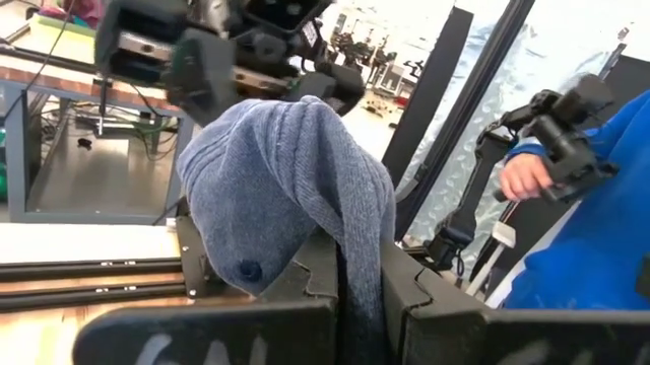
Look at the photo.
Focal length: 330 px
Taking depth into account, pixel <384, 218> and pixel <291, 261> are 1.3 inches apart.
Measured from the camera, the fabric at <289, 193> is 3.9 inches away.
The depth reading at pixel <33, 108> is 51.1 inches.
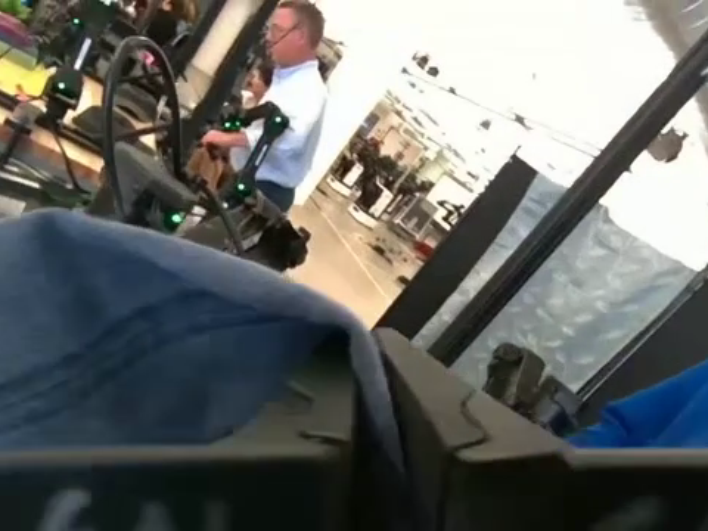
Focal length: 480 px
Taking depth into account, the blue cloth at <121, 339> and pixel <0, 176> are 92.9 inches apart.
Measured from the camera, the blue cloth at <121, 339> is 4.1 inches away.
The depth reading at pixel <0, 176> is 76.1 inches.
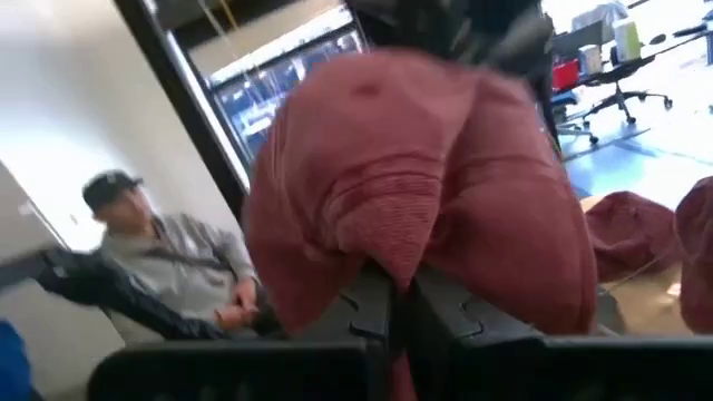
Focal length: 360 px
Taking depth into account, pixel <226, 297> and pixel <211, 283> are 3.7 inches apart.
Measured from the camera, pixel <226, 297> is 62.2 inches away.
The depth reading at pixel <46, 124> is 104.6 inches.
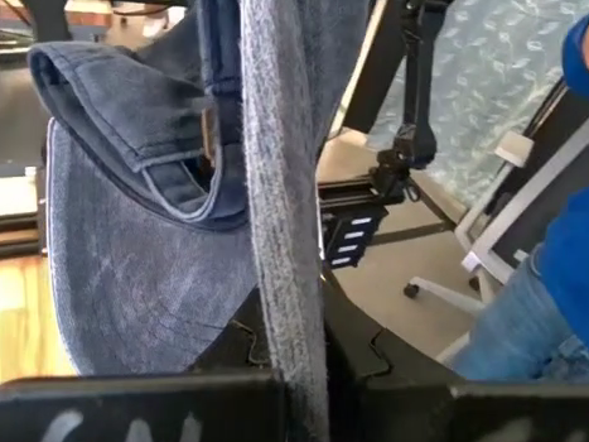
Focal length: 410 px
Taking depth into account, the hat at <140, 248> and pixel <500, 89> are 97.4 inches apart.
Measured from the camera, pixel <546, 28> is 78.4 inches away.
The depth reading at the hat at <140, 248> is 6.2 inches.
